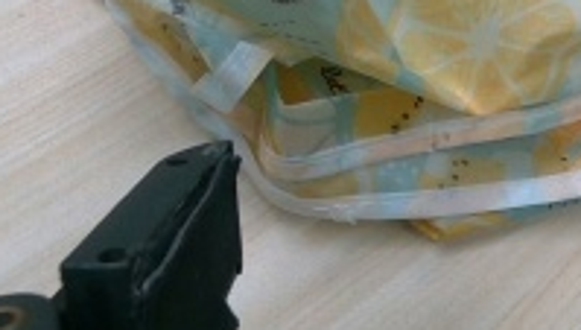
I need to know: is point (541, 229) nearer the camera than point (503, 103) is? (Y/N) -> N
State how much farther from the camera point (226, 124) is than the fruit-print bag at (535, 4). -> 41 millimeters
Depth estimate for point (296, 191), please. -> 173 millimeters
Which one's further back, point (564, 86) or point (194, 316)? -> point (564, 86)
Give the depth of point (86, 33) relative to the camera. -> 212 millimeters
